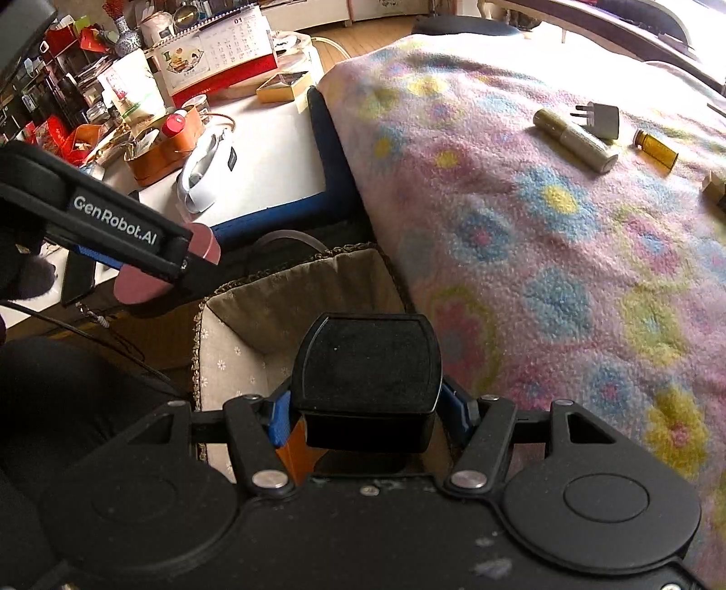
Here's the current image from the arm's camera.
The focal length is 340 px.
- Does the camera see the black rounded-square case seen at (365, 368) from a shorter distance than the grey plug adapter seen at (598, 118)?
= yes
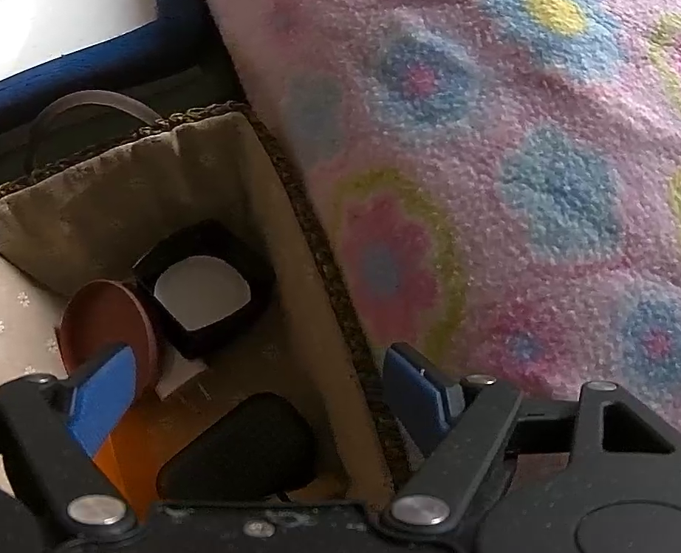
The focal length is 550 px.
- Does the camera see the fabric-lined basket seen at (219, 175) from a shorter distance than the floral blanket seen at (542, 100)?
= no
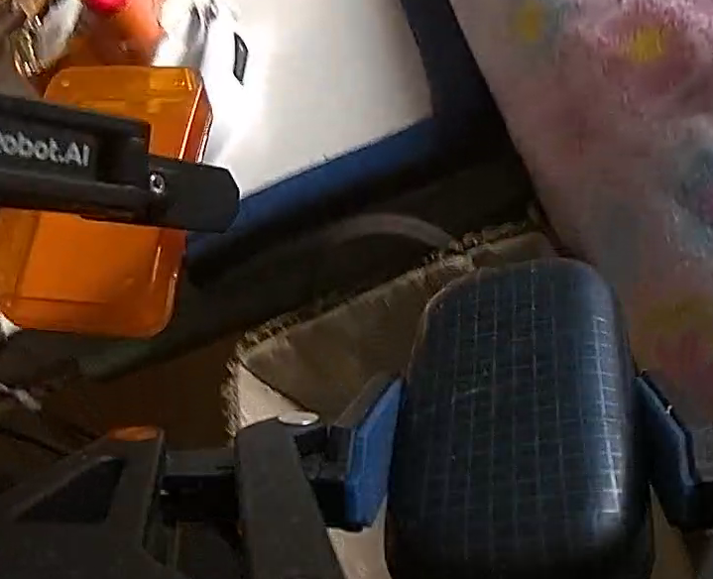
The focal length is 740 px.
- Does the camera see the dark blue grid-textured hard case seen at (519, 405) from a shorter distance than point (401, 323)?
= yes
